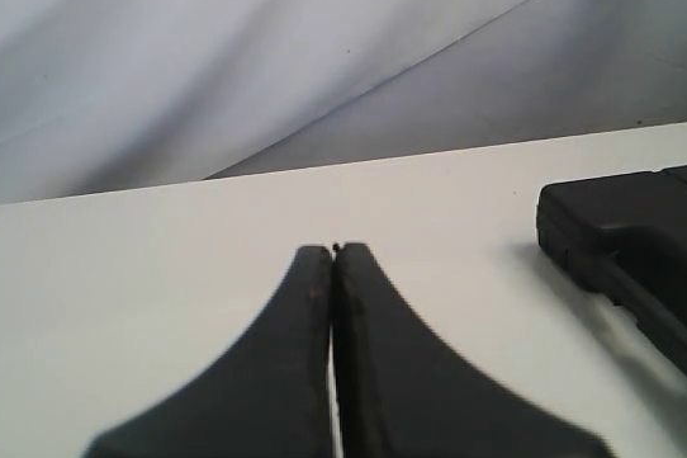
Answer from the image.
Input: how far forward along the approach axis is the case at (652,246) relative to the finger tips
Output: 28.6 cm in the pointing direction.
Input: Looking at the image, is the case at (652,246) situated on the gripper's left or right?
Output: Right, judging by the image.
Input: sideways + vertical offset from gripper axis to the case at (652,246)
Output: The gripper should go 22.4 cm right and 14.6 cm down.
